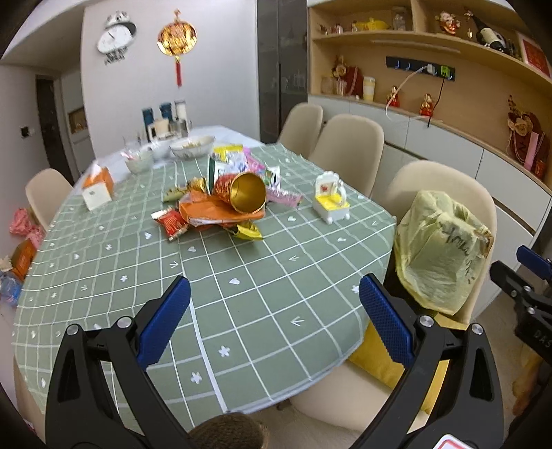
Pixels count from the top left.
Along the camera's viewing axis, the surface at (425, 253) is 12.6 inches out.
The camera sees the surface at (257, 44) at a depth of 64.2 inches.
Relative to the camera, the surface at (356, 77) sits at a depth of 47.3 inches.
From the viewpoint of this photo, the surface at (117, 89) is 49.5 inches away.
